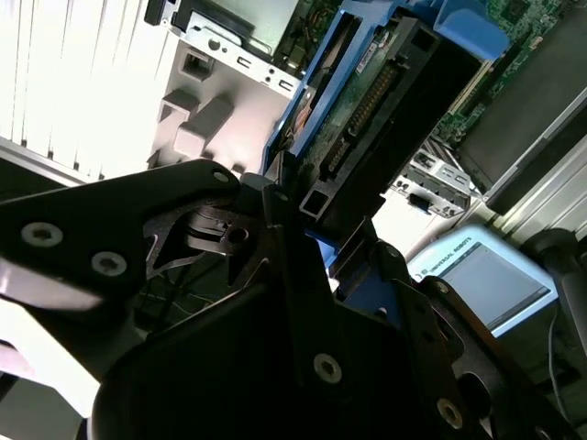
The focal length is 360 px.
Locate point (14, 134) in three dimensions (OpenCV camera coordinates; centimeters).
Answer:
(-40.8, -12.3, 52.7)

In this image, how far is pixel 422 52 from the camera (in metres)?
0.111

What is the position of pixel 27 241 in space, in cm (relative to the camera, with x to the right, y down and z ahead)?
(-4.7, 0.4, 6.4)

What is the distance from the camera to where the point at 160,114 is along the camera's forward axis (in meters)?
0.449

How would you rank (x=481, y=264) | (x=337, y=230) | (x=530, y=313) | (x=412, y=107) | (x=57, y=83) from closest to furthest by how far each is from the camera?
(x=412, y=107) < (x=337, y=230) < (x=57, y=83) < (x=481, y=264) < (x=530, y=313)

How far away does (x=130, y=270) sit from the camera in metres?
0.069

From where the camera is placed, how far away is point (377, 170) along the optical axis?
129 mm

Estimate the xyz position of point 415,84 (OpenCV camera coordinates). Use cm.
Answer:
(3.9, -4.2, 11.5)

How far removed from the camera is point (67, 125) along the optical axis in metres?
0.513

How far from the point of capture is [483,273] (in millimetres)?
563

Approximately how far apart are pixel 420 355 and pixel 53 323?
75 mm

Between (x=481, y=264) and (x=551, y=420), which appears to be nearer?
(x=551, y=420)

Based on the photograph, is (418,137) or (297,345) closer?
(297,345)

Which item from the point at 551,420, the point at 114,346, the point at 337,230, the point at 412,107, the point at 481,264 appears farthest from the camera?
the point at 481,264

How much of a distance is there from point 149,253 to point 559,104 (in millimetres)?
361

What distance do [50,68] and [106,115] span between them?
0.282 feet

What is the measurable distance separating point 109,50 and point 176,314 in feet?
5.316

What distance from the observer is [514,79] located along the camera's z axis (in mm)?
417

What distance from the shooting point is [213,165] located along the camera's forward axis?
112 mm

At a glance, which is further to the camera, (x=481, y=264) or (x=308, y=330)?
(x=481, y=264)

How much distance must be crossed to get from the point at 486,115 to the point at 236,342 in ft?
1.521

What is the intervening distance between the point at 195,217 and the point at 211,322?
0.042 metres

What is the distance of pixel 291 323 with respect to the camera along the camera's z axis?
0.073 m
